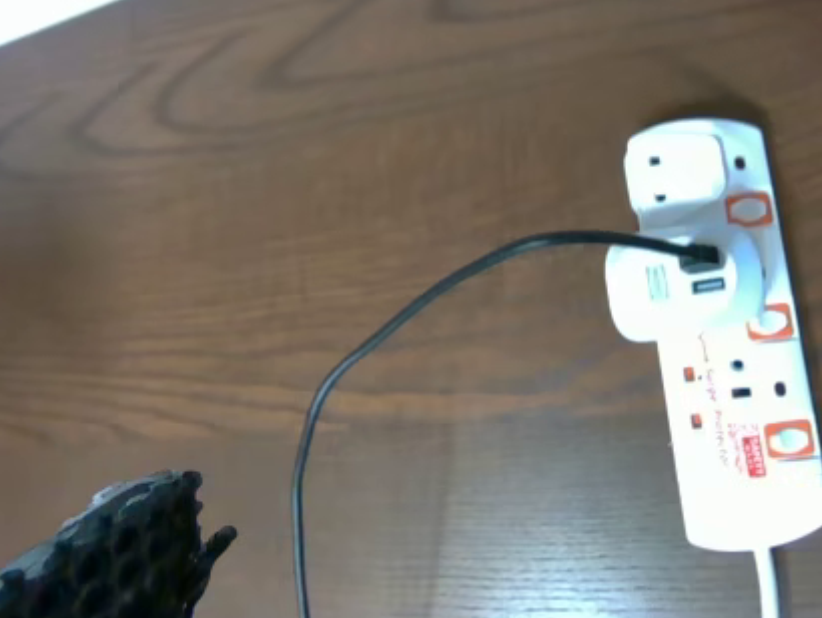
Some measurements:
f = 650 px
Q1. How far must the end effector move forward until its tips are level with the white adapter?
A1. 18.3 centimeters

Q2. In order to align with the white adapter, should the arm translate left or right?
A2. Right

